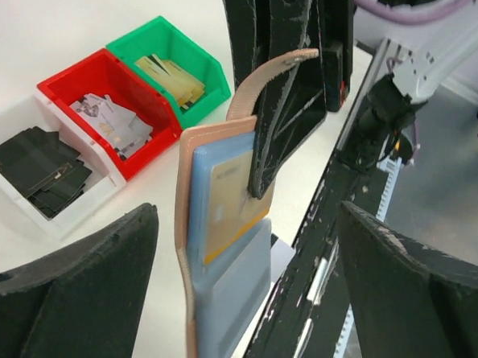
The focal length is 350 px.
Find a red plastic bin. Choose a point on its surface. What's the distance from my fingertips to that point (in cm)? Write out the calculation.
Where the fingertips would meet: pixel (246, 209), depth ≈ 14.9 cm
Red plastic bin: pixel (99, 76), depth ≈ 56.2 cm
Ahead = object depth − fingertip depth = 56.2 − 14.9 = 41.3 cm
Right of the fingertips ≈ -24.4 cm
Down from the fingertips ≈ -16.4 cm
Straight-line distance = √(ahead² + right² + down²) = √(41.3² + (-24.4)² + (-16.4)²) = 50.7 cm
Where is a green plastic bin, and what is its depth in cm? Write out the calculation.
Location: (156, 38)
Edges: (137, 28), (214, 109)
Size in the image = √((214 − 137)² + (109 − 28)²) = 112 px
Actual size ≈ 18.4 cm
Depth = focal length × actual size / size in the image = 350 × 18.4 / 112 = 57.5 cm
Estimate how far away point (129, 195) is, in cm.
52.6
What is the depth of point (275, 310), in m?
0.500
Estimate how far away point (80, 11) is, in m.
0.664
